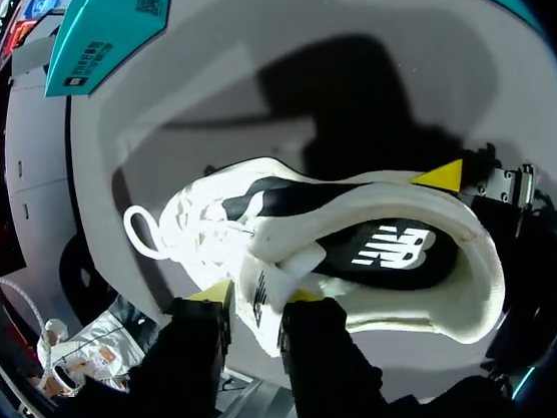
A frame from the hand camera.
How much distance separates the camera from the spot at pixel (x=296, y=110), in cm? Around 17.1 cm.
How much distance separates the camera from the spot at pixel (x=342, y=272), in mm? Around 149 mm.
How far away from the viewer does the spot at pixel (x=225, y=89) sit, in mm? Around 189 mm.
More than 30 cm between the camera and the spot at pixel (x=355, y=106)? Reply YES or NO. NO.
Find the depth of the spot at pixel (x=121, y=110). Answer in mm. Around 270 mm.
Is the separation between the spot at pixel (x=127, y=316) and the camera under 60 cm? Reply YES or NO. NO.
